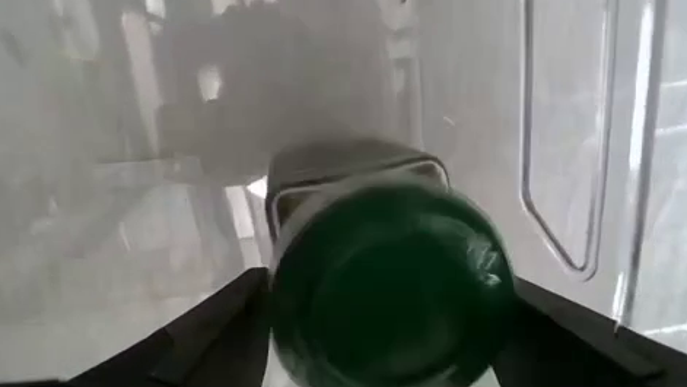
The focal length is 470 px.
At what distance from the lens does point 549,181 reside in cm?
20.3

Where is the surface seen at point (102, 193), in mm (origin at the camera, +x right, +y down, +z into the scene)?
(-91, 0, 177)

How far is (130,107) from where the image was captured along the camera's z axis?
0.559 feet

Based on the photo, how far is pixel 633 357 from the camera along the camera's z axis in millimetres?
66

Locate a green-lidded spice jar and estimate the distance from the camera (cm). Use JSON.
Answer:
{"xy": [388, 297], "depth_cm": 8.2}

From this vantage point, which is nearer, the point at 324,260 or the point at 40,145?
the point at 324,260

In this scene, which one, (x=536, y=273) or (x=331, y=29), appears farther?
(x=536, y=273)

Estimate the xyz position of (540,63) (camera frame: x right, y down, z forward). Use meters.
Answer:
(0.077, -0.051, 0.190)

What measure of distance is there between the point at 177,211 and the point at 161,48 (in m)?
0.060

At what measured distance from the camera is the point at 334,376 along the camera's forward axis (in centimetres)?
8.5

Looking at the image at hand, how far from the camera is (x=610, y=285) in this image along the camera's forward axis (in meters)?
0.222

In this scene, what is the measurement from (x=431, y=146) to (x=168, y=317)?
12.9 cm

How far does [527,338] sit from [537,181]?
0.432 feet

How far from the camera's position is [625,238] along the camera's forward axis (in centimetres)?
21.6

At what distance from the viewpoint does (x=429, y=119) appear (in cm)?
18.9

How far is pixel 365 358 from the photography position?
0.275 feet

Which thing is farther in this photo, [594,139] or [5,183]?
[594,139]

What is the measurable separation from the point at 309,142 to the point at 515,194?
0.090 metres
